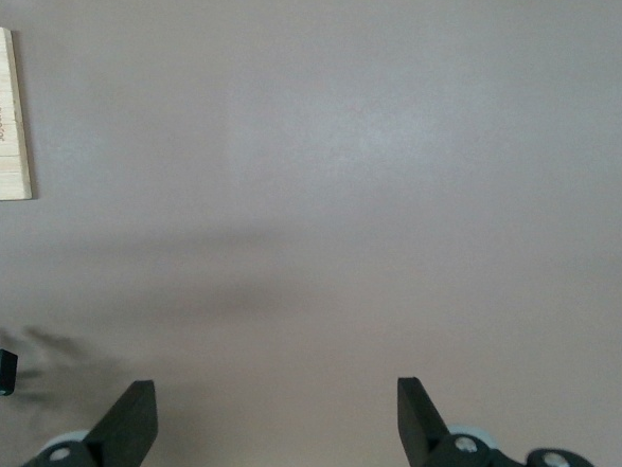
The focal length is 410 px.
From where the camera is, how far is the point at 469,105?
0.605 m

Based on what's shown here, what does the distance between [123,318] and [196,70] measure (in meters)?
0.394

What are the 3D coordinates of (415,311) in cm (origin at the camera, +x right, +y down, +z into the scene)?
(16.6, 12.4, 65.0)

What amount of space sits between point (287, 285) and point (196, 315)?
15.1 cm

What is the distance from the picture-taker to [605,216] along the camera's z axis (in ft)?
2.083

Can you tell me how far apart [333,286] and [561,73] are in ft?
1.513

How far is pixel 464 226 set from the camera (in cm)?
63.1

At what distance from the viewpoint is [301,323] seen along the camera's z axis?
0.647 metres

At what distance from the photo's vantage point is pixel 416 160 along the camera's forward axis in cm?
61.4

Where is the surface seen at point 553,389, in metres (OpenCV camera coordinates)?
(0.401, 0.257, 0.676)

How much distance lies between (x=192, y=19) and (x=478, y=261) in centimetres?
55.5

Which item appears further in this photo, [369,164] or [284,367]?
[284,367]

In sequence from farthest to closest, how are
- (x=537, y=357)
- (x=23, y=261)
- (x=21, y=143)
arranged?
(x=537, y=357) → (x=23, y=261) → (x=21, y=143)

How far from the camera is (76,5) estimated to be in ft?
1.861

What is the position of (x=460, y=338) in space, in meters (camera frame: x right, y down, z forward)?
(0.239, 0.168, 0.659)

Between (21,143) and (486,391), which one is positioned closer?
(21,143)

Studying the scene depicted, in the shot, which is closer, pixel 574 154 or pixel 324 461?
pixel 574 154

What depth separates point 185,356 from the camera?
2.132 feet

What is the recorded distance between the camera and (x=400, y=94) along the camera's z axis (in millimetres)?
599

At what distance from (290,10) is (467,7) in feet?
0.828

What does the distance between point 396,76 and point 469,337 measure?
0.420 metres

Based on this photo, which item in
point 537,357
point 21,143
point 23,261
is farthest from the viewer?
point 537,357

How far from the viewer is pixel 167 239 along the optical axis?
2.038 ft
